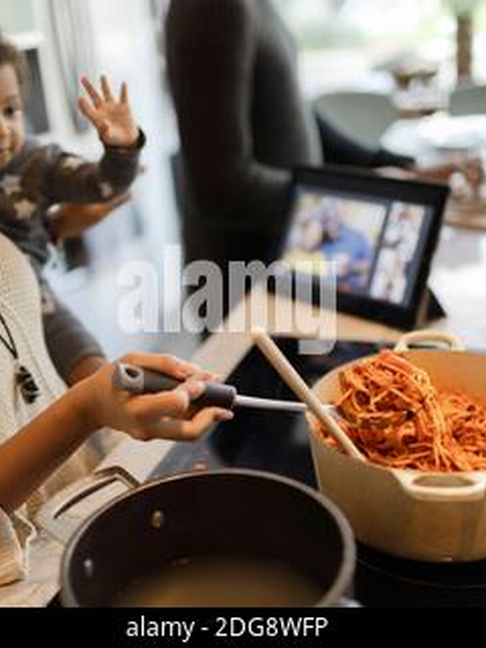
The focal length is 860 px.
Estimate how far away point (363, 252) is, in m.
1.329
